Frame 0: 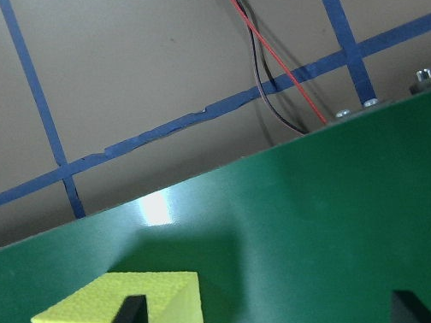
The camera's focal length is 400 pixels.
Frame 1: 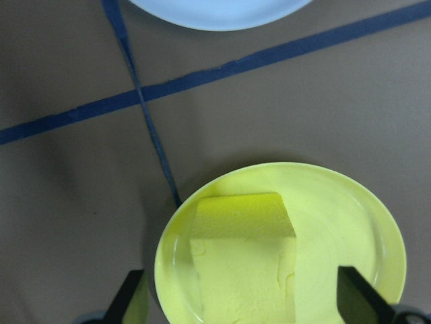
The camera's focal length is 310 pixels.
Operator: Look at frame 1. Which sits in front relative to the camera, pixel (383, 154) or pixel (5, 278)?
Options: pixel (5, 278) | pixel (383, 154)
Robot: pixel (383, 154)
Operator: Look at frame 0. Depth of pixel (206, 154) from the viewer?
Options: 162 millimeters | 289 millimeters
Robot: 289 millimeters
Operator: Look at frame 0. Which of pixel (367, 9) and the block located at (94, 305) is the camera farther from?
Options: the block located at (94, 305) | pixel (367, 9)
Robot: pixel (367, 9)
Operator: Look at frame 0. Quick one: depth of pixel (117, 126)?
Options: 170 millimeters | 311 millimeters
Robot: 311 millimeters
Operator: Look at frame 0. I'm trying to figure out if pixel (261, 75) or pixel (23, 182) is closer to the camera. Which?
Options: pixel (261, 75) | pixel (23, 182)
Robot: pixel (261, 75)
